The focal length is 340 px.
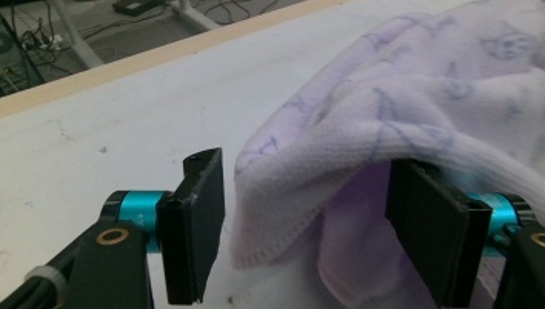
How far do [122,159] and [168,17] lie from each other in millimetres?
1883

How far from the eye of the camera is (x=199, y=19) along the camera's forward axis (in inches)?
68.04

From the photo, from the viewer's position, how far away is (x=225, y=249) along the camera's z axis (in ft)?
0.629

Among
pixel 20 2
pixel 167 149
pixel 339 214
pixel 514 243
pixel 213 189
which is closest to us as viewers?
pixel 514 243

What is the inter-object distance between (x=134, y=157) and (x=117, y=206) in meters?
0.179

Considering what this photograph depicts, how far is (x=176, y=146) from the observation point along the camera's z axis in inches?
9.92

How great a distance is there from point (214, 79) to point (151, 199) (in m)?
0.249

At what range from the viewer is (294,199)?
0.363 feet

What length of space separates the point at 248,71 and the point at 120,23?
186.0cm

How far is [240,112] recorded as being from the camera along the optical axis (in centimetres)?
27.8

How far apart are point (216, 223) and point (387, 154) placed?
52 millimetres

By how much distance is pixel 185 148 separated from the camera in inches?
9.85

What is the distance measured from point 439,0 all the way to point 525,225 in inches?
17.34

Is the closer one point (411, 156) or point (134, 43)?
point (411, 156)

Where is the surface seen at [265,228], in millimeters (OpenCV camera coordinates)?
(-3, 28, 125)

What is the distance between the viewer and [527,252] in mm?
61

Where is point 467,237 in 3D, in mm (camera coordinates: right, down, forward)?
(40, 17, 68)

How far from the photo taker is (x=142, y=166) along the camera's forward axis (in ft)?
0.784

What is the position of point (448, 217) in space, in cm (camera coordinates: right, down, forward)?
(3.9, 1.4, 7.2)

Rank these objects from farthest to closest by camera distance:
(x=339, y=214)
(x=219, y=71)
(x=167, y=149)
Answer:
1. (x=219, y=71)
2. (x=167, y=149)
3. (x=339, y=214)

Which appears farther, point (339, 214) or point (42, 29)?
point (42, 29)

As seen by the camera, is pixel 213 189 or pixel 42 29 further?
pixel 42 29

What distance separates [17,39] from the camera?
1256 millimetres
